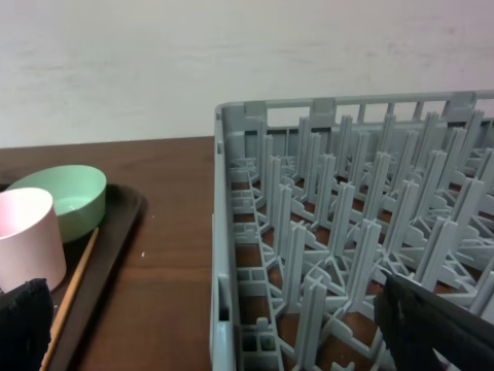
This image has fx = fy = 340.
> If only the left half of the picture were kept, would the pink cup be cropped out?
no
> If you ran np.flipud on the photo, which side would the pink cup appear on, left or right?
left
